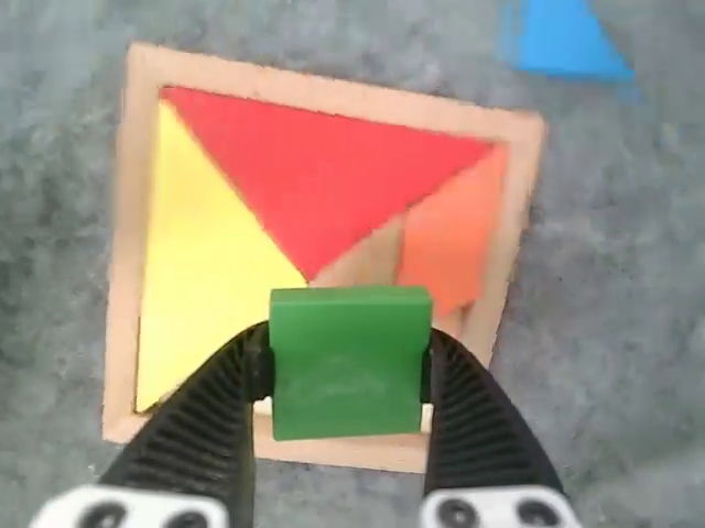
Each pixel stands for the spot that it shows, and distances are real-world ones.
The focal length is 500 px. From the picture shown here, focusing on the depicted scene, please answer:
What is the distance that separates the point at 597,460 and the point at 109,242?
0.625ft

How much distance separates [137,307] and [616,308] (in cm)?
16.3

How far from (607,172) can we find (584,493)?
11.9cm

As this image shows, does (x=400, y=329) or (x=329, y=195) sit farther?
(x=329, y=195)

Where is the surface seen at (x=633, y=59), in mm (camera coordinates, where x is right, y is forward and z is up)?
(91, 159, 63)

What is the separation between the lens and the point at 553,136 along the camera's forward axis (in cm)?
16.2

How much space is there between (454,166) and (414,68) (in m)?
0.033

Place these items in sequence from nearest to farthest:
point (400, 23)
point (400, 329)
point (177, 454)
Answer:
point (177, 454) < point (400, 329) < point (400, 23)

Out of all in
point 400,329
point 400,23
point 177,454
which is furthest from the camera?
point 400,23

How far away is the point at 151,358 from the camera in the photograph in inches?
6.64

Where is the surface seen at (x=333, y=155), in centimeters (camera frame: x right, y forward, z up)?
(-0.4, 15.5, 3.2)

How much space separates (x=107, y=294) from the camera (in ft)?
0.554

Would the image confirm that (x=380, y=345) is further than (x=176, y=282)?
No

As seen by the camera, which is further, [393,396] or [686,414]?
[686,414]

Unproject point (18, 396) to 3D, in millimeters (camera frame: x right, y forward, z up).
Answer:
(-115, 175, -48)

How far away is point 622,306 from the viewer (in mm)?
175

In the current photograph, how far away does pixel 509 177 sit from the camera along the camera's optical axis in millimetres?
157

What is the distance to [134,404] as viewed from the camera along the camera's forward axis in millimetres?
172

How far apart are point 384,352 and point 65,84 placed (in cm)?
12.8

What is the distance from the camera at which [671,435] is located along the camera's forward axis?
0.608ft

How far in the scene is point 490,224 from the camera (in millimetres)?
160

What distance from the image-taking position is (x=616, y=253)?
17.1 centimetres

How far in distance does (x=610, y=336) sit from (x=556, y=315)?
2.1 cm
